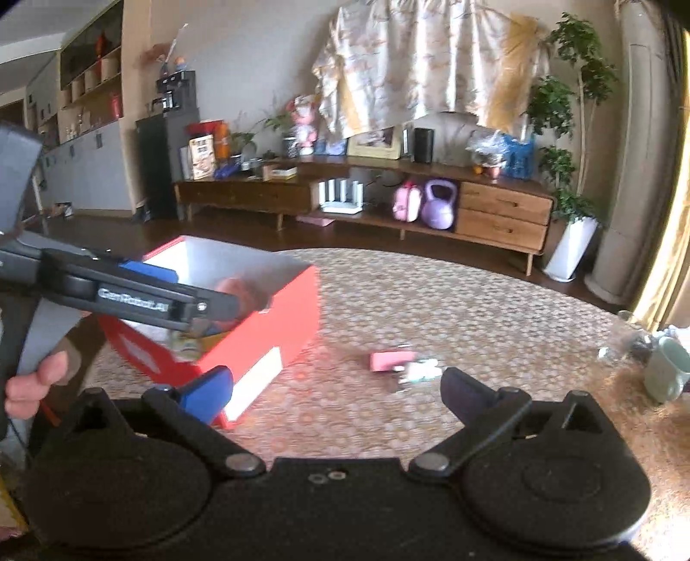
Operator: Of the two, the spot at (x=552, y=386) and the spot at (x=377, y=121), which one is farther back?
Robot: The spot at (x=377, y=121)
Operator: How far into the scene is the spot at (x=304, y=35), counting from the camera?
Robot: 1567 millimeters
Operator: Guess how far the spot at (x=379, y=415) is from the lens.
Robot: 338 millimeters
